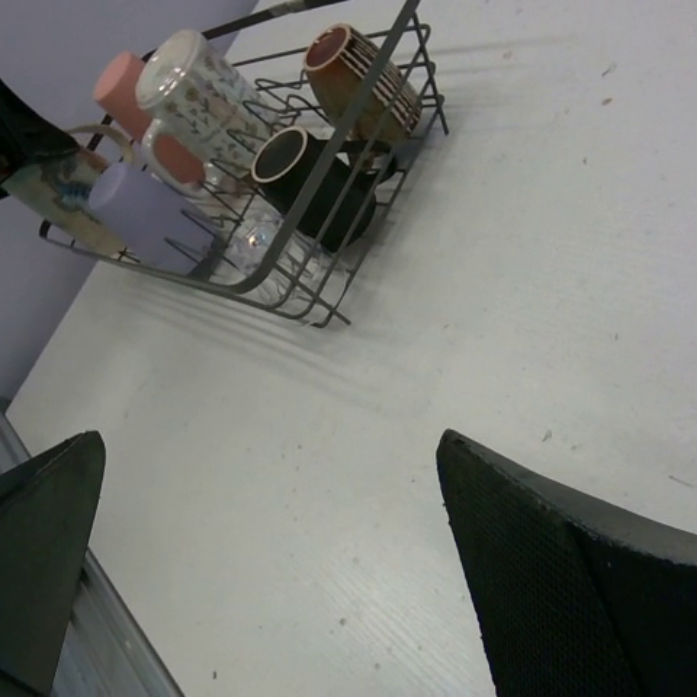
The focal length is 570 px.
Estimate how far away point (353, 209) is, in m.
0.412
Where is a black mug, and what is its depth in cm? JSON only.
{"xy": [285, 160], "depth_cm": 39.1}
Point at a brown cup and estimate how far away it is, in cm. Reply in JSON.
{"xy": [113, 90], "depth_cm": 56.2}
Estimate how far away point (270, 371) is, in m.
0.466
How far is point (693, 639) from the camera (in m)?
0.058
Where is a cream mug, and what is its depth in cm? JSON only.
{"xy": [198, 100], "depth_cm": 50.7}
